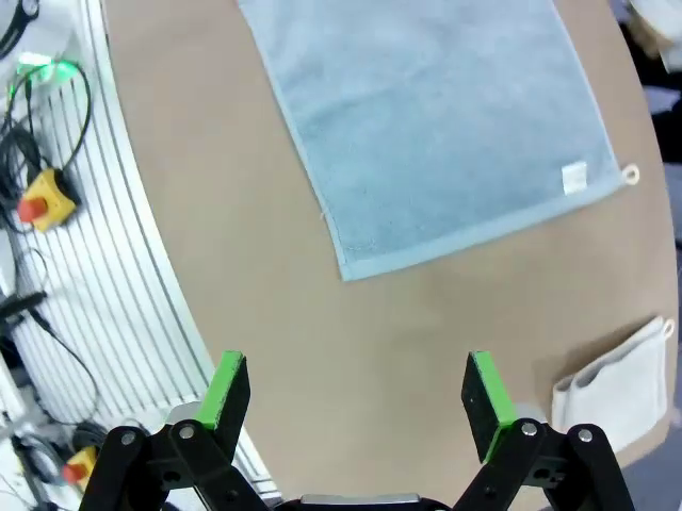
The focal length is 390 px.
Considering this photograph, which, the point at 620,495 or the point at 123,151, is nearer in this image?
the point at 620,495

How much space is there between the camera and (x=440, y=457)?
42.8 cm

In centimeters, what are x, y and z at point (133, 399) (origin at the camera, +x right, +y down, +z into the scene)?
(-37.0, 24.0, 58.6)

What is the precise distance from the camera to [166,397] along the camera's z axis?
0.580m

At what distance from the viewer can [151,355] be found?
1.859 ft

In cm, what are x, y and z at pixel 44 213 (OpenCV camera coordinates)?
(-45.8, -7.8, 46.3)

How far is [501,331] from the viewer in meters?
0.395

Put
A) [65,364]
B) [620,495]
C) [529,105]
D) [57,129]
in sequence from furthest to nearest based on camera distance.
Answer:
[65,364] → [57,129] → [529,105] → [620,495]

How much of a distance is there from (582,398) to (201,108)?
53.4 centimetres

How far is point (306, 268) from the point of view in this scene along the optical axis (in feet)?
1.280

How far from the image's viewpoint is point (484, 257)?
1.251 feet

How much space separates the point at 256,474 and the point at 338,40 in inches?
26.22

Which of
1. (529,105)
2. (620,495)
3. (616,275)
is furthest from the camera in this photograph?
(616,275)

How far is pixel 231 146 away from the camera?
370 millimetres

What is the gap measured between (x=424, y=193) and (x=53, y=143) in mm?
609

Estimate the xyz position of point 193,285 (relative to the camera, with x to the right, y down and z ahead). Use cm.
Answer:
(-16.2, 2.3, 39.8)

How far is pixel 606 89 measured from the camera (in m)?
0.339

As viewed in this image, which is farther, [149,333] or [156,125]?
[149,333]

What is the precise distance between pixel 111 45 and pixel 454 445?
643 mm

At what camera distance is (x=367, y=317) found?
0.397 meters

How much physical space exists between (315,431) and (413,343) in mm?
158

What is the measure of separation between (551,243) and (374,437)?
299 mm

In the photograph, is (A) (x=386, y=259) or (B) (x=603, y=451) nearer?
(B) (x=603, y=451)
